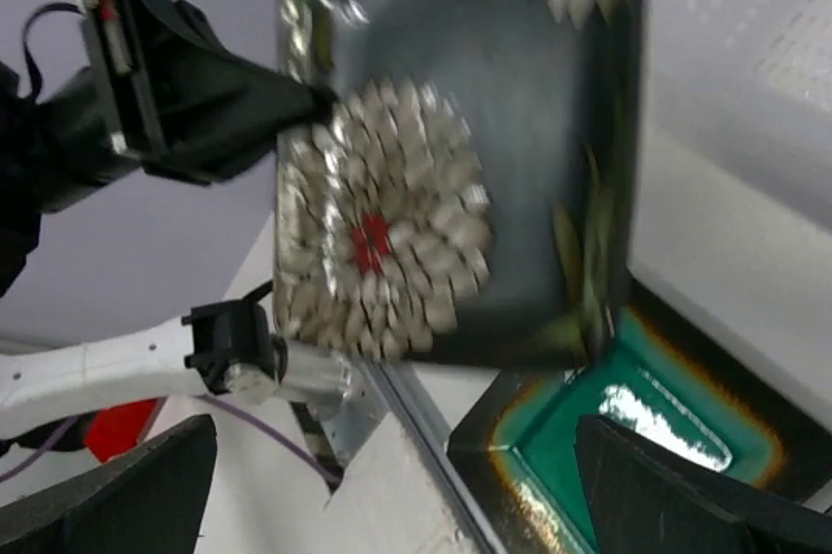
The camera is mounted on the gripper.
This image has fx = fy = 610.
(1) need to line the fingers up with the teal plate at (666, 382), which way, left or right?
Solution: From what I can see, right.
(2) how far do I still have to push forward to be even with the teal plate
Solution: 15.5cm more.
